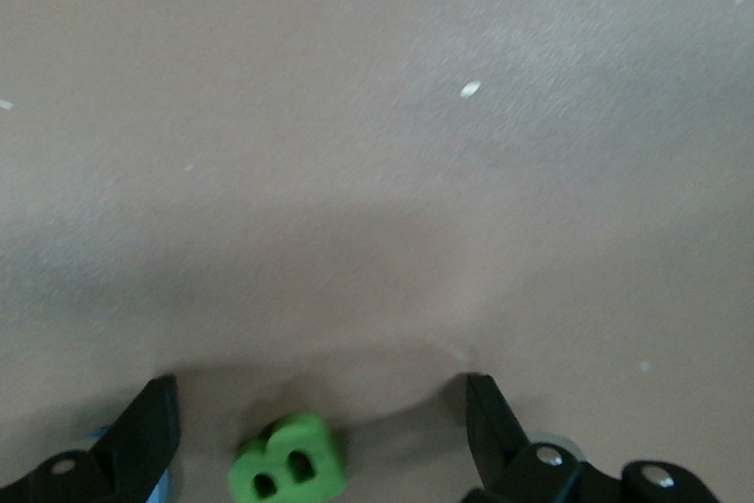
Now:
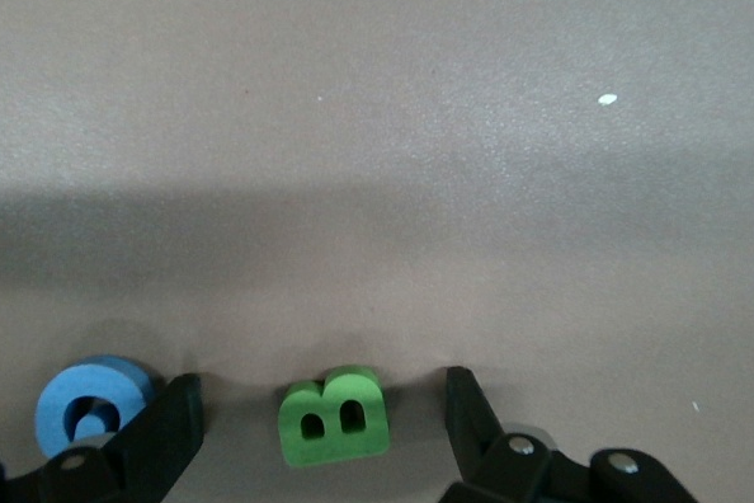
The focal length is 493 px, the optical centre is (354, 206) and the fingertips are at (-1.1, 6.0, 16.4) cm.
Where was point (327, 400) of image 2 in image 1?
[271, 456]
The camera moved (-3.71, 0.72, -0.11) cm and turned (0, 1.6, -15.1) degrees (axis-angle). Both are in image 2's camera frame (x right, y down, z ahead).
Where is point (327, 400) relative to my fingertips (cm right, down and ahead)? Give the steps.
In image 1: (271, 456)
Lens distortion: small
With the camera's turn undone = (271, 456) rotated by (0, -1.6, 15.1) degrees = (194, 425)
Shift in x = 194 - 327 = -133 px
Pixels from centre = 194 - 354 = -160 px
Depth = (focal length · move right - pixels from centre · move ahead) / shift = (493 · (-3.71) - (-160) · (-0.11)) / (-133) = (-1829.03 - 17.6) / (-133) = -1846.63 / (-133) = 13.9 cm
Right of the camera = (x - centre x) · depth / focal length = (327 - 354) · 13.9 / 493 = -0.8 cm
Down from the camera = (y - centre y) · depth / focal length = (400 - 206) · 13.9 / 493 = 5.5 cm
Offset = (right, down, depth) - fingertips = (-0.8, 5.5, 13.9) - (-1.1, 6.0, 16.4) = (0.3, -0.5, -2.5) cm
Between the fingers? yes
